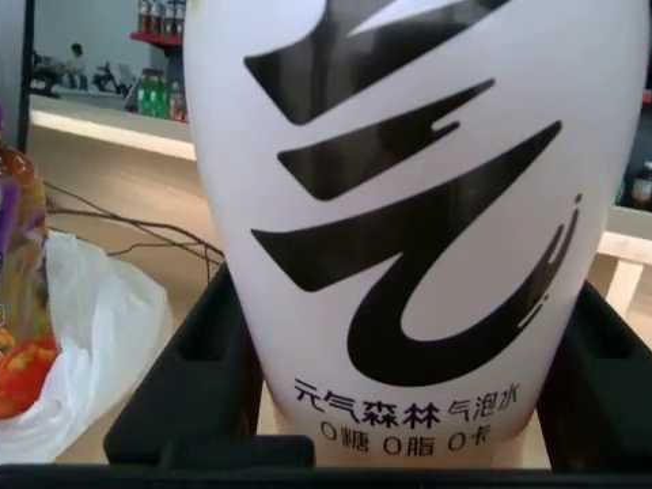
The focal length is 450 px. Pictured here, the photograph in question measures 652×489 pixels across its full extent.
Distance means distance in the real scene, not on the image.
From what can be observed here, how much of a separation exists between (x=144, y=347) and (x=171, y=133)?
29.7 cm

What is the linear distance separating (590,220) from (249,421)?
0.228 ft

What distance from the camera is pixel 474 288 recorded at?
2.45 inches

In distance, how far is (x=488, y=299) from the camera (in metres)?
0.063

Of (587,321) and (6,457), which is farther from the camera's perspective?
(6,457)

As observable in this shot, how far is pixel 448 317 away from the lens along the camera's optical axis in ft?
0.211

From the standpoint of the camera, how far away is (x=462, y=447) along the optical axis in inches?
3.13

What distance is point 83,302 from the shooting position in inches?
14.17

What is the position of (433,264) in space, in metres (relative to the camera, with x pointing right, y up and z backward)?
(0.015, -0.003, -0.060)

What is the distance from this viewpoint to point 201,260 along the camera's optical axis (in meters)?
0.613

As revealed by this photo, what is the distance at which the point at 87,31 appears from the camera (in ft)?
10.456

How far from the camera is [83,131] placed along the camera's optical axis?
55.2 cm

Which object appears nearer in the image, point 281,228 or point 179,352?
point 281,228

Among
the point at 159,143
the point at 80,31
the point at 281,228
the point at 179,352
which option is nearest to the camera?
the point at 281,228

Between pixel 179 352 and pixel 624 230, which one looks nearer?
pixel 179 352

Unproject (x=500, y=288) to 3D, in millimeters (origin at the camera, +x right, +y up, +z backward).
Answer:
(25, -6, -63)

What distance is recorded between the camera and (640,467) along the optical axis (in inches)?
2.39

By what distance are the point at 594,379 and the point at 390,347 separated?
0.120ft

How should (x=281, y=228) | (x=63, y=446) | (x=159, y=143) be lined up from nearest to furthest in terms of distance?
(x=281, y=228) → (x=63, y=446) → (x=159, y=143)

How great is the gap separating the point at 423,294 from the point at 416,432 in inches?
1.17

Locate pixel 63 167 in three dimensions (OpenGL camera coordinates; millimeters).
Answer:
(-404, 118, -717)

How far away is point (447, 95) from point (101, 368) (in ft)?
1.037
